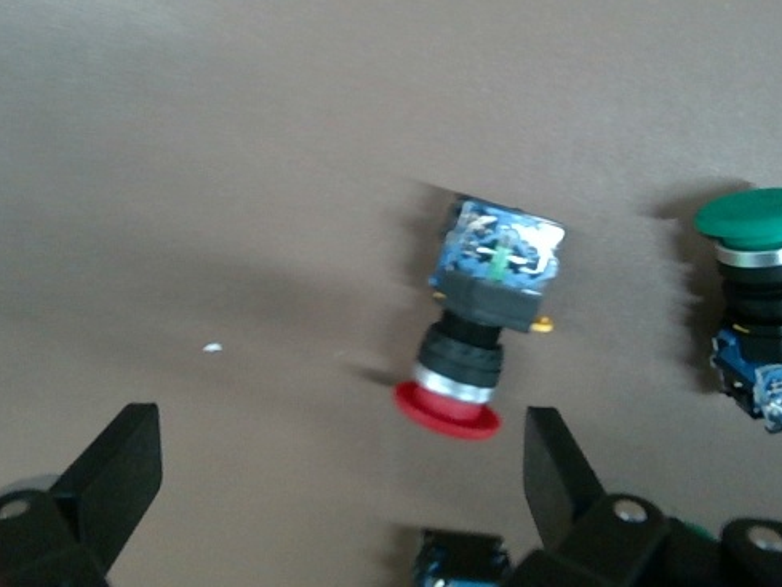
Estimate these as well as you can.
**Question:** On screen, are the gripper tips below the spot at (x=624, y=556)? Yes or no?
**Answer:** no

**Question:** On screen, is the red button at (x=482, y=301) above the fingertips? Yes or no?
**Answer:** yes

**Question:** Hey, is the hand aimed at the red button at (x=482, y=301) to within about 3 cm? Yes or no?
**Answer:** no

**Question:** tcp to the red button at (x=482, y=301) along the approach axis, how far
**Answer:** 1.6 in

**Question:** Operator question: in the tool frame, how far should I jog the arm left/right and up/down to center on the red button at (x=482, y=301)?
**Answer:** 1.7 in right / 1.2 in up

